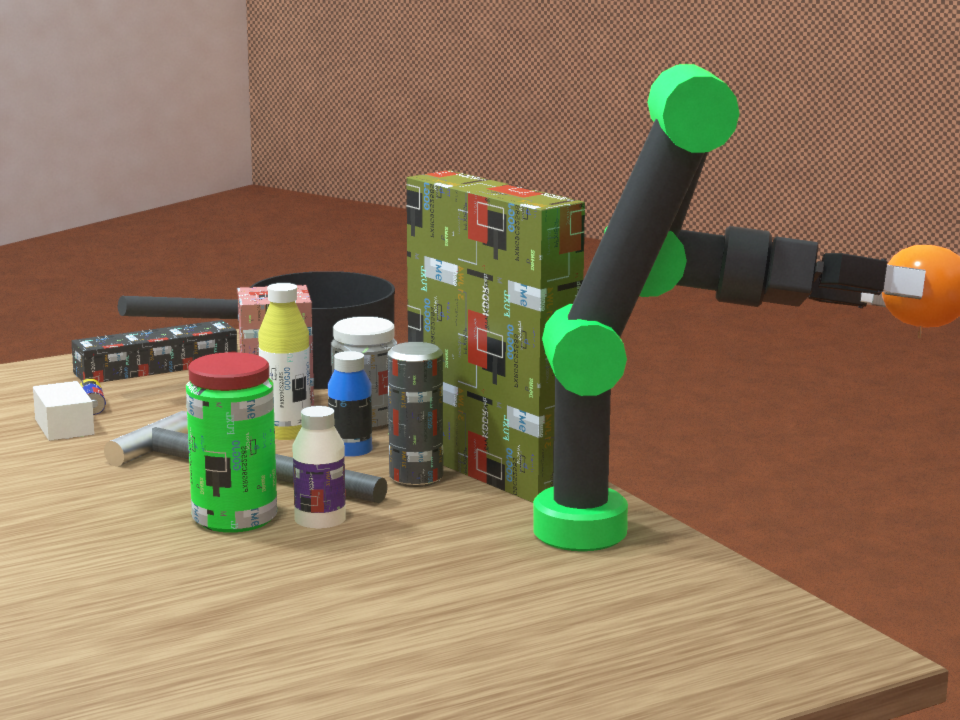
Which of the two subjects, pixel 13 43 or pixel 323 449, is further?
pixel 13 43

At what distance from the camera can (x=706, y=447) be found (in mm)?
3745

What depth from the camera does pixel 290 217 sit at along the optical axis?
5765 mm

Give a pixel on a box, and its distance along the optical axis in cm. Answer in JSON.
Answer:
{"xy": [150, 350], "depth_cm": 212.0}

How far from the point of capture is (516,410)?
1.74 m

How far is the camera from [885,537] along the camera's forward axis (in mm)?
3294

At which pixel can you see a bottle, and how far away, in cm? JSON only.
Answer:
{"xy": [286, 358], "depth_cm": 189.1}

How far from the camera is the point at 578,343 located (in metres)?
1.58

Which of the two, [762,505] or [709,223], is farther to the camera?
[709,223]

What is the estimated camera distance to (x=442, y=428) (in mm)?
1788

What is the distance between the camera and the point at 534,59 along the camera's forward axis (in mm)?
5473

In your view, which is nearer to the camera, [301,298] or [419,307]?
[419,307]

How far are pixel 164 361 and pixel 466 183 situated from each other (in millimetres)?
534

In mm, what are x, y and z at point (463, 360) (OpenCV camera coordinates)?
(-16, 0, 1786)

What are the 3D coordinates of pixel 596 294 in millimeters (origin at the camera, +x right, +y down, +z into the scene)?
(101, -57, 1588)

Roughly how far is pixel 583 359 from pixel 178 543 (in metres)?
0.40

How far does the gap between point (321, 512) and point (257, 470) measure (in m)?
0.07

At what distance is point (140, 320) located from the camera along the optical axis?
15.208 ft

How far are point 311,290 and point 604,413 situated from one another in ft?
2.23
